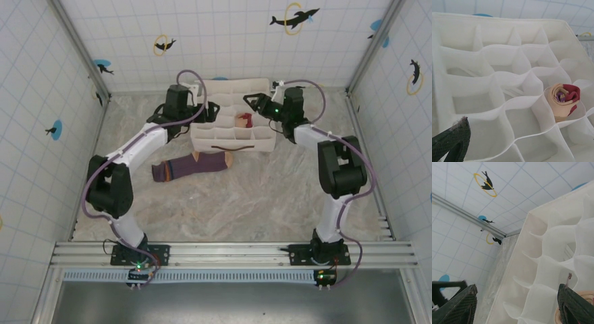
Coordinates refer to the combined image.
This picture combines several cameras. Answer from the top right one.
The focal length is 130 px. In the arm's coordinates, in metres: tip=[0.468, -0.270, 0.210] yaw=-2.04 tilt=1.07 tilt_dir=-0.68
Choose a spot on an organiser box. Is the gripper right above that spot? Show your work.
Organiser box: at (498, 19)
Going straight down, the gripper lands at: (497, 149)
Gap right in the image ≈ -0.043 m
Gap up in the image ≈ 0.250 m
Image right, in the arm's axes = (cos(yaw), sin(yaw)) = (cos(-2.04), sin(-2.04)) = (-0.452, -0.892)
Image up, in the arm's axes = (-sin(yaw), cos(yaw)) = (0.892, -0.452)
Move = gap right × image right + gap up × image up = -0.043 × (-0.452, -0.892) + 0.250 × (0.892, -0.452) = (0.242, -0.075) m
Goal = tip + move = (0.468, -0.270) + (0.242, -0.075) = (0.710, -0.345) m
Length of the move = √(0.242² + (-0.075)²) = 0.253 m
Lined up (within 0.02 m)? 0.253 ≥ 0.02, so no
